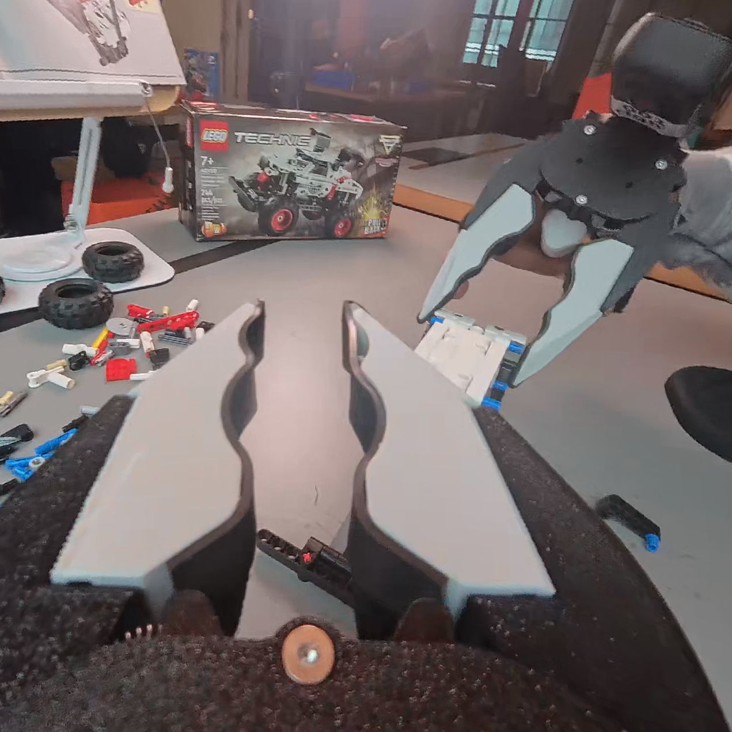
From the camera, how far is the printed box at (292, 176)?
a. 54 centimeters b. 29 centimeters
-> a.
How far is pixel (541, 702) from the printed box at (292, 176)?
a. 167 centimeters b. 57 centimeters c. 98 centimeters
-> b.
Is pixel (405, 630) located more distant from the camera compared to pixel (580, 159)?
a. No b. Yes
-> a.
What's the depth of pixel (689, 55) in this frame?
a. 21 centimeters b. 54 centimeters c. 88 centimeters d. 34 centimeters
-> a.
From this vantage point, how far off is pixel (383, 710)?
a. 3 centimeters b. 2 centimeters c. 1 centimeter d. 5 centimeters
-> d.
